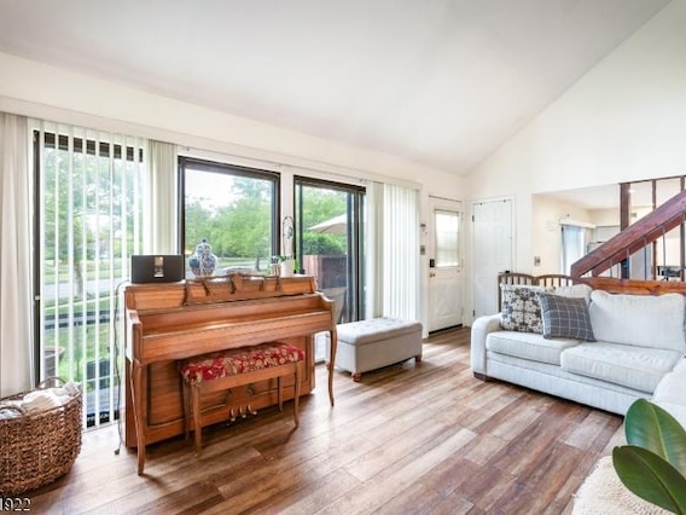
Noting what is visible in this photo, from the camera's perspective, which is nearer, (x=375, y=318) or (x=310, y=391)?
(x=310, y=391)

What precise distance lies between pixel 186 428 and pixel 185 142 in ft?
6.86

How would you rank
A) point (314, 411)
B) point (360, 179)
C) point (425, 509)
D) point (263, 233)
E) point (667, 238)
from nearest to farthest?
1. point (425, 509)
2. point (314, 411)
3. point (263, 233)
4. point (360, 179)
5. point (667, 238)

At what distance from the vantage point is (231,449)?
87.5 inches

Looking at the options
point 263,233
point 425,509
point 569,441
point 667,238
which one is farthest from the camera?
point 667,238

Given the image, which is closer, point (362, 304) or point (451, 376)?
point (451, 376)

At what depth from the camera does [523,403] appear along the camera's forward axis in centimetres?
284

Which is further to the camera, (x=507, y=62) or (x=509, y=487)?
(x=507, y=62)

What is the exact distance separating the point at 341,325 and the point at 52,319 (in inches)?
94.3

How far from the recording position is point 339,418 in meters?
2.60

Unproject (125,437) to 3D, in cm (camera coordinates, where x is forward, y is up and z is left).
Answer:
(227, -114, 138)

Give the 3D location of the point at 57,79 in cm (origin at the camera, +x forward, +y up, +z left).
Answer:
(232, 115, 184)

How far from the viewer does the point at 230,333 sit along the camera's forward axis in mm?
2265

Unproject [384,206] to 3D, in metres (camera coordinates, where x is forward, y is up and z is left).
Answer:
(4.32, 0.63, -0.52)

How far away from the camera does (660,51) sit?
372 cm

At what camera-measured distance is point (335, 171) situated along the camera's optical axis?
149 inches

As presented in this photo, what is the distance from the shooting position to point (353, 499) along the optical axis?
69.0 inches

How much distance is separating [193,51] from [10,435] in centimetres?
251

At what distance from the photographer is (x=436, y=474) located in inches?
76.3

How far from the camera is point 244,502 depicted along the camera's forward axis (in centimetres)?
175

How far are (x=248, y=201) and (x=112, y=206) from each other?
110 centimetres

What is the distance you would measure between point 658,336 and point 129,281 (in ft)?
13.2

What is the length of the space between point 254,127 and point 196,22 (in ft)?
3.26
